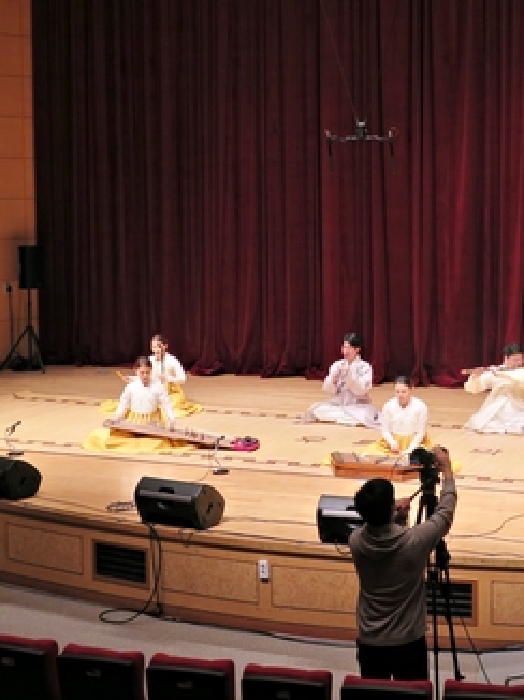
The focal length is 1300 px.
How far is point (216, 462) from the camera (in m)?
9.828
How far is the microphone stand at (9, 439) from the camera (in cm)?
1021.1
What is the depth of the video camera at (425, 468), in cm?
543.0
